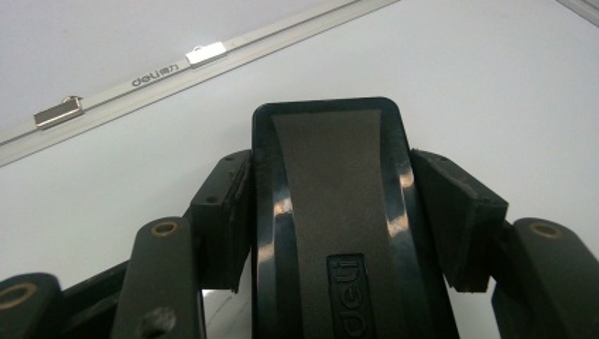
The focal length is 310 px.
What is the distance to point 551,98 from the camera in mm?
152

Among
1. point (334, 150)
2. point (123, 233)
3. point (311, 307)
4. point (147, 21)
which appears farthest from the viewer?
point (147, 21)

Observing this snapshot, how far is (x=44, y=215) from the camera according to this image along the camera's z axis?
118mm

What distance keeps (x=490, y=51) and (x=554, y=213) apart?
0.094m

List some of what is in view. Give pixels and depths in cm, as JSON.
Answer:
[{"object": "black eraser", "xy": [332, 212], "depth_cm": 8.0}, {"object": "whiteboard", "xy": [495, 85], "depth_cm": 15.5}]

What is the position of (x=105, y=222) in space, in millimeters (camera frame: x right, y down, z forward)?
(-75, 20, 118)

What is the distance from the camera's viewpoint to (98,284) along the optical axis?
61 millimetres

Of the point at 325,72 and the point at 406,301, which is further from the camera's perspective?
the point at 325,72

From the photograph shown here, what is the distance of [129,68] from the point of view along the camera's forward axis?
16.3 cm

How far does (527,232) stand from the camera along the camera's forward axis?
62 mm

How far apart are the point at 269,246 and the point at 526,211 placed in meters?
0.109

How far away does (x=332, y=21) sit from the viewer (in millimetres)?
172

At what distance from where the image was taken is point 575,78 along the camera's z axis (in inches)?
6.23

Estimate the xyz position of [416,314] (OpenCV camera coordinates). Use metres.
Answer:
(0.026, 0.032, 0.067)

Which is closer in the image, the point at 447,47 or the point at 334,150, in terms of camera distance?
the point at 334,150

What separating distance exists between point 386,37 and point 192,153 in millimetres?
122

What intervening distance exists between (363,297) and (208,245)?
0.121 feet

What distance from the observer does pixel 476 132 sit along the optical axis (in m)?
0.141
